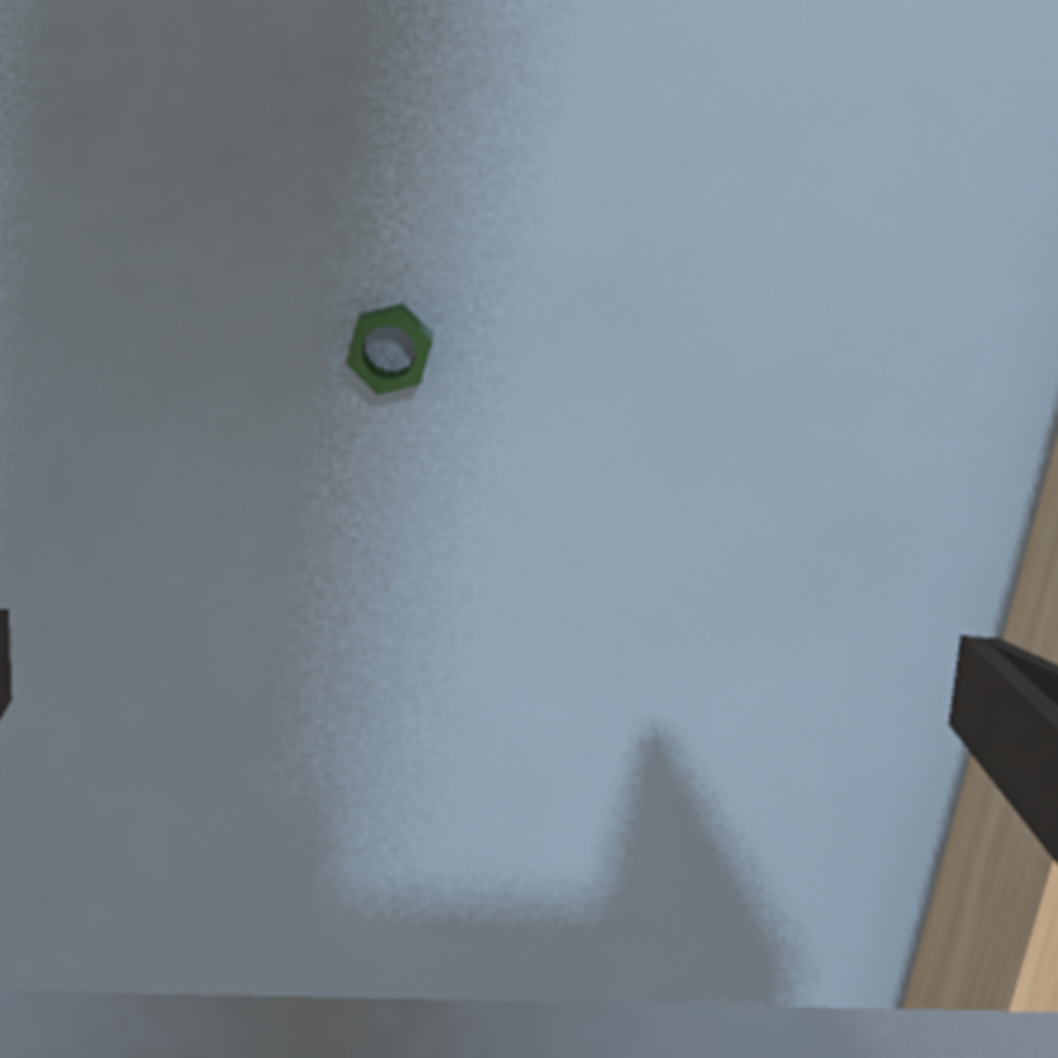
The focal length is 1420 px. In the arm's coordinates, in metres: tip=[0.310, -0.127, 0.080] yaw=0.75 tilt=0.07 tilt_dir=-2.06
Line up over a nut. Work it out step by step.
Nut: pixel (383, 376)
Where the gripper would land: (492, 396)
Error right in the image ≈ -0.018 m
Error up in the image ≈ 0.004 m
Image right, in the arm's axes = (cos(yaw), sin(yaw)) = (cos(0.75), sin(0.75)) = (0.732, 0.682)
Image up, in the arm's axes = (-sin(yaw), cos(yaw)) = (-0.682, 0.732)
Move = error right × image right + error up × image up = -0.018 × (0.732, 0.682) + 0.004 × (-0.682, 0.732) = (-0.016, -0.009) m
Goal = tip + move = (0.310, -0.127) + (-0.016, -0.009) = (0.294, -0.136) m
Length of the move = √((-0.016)² + (-0.009)²) = 0.018 m
Already lined up (within 0.02 m)? 0.018 < 0.02, so yes
